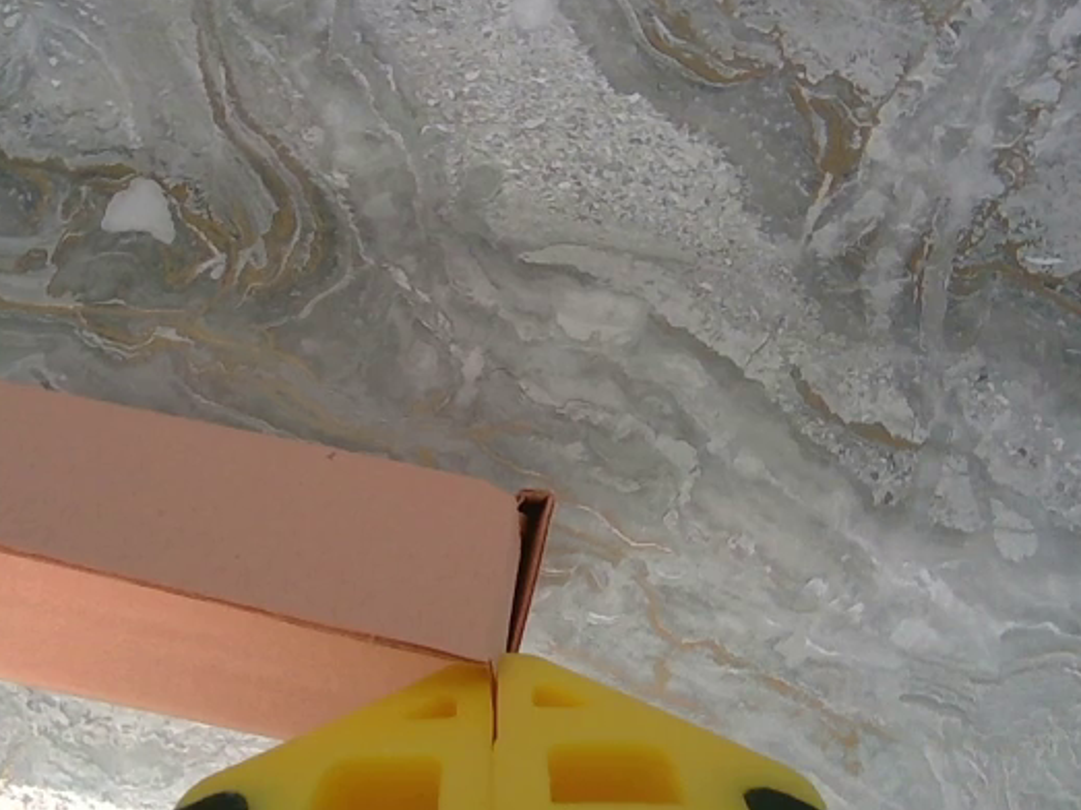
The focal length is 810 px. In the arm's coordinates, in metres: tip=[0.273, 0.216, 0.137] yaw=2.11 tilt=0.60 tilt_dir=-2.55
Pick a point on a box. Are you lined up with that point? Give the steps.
Box: at (213, 573)
Where the gripper would land if it went straight down: (509, 600)
Gap right in the image ≈ -0.032 m
Gap up in the image ≈ 0.015 m
Image right, in the arm's axes = (cos(yaw), sin(yaw)) = (cos(2.11), sin(2.11)) = (-0.513, 0.858)
Image up, in the arm's axes = (-sin(yaw), cos(yaw)) = (-0.858, -0.513)
Move = gap right × image right + gap up × image up = -0.032 × (-0.513, 0.858) + 0.015 × (-0.858, -0.513) = (0.004, -0.035) m
Goal = tip + move = (0.273, 0.216) + (0.004, -0.035) = (0.277, 0.181) m
Length of the move = √(0.004² + (-0.035)²) = 0.035 m
Lined up (within 0.02 m)? 0.035 ≥ 0.02, so no
